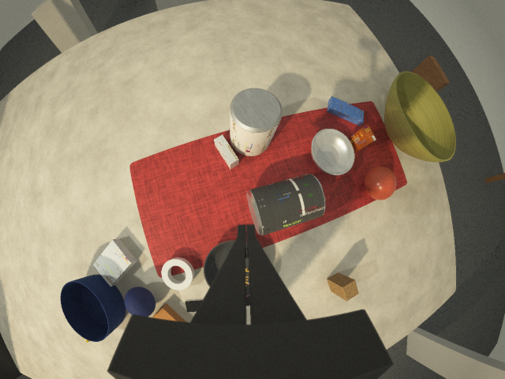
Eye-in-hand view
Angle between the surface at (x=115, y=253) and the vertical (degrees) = 90
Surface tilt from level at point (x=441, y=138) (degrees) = 68
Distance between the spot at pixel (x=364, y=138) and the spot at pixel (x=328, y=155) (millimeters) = 79
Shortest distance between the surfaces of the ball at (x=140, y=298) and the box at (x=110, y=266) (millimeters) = 29
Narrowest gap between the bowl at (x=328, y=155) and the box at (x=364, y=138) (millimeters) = 21
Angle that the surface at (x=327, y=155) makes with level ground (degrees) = 0
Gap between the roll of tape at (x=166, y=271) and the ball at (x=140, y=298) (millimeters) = 34
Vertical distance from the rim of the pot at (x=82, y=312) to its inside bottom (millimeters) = 67
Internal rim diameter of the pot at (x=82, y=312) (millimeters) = 116
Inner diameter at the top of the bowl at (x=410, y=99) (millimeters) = 218
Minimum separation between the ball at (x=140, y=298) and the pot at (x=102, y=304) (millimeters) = 23
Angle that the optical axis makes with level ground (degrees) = 79
